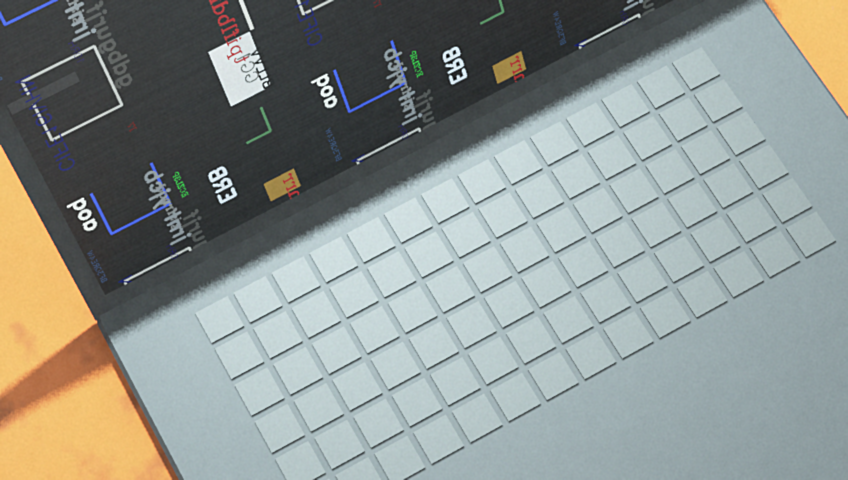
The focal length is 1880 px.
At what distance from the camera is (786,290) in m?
0.829

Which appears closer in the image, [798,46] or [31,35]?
[31,35]

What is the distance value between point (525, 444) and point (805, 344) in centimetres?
13.0

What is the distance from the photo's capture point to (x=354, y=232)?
0.842 metres

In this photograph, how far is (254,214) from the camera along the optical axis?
83.7cm

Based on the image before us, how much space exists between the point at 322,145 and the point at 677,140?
16.2cm

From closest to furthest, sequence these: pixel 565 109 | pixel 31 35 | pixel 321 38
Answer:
pixel 31 35 < pixel 321 38 < pixel 565 109

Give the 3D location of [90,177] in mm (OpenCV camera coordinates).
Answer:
(-139, -26, 787)

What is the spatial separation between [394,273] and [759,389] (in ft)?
0.547

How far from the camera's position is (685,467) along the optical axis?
2.626 feet

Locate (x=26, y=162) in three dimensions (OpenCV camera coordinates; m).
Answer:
(-0.162, -0.032, 0.770)

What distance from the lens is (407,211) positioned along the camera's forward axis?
2.774 feet

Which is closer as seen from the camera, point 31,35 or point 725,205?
point 31,35

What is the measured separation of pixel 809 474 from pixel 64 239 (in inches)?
13.04

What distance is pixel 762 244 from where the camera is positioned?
83.6 centimetres

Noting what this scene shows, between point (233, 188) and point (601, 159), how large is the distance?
0.547 ft

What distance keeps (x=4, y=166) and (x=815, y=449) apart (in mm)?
388

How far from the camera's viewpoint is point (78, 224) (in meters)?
0.798

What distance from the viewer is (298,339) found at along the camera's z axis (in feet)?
2.704

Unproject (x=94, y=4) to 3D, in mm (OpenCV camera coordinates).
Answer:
(-130, -93, 742)

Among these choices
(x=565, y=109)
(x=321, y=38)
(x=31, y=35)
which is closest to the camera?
(x=31, y=35)

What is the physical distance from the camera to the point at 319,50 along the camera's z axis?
2.631ft
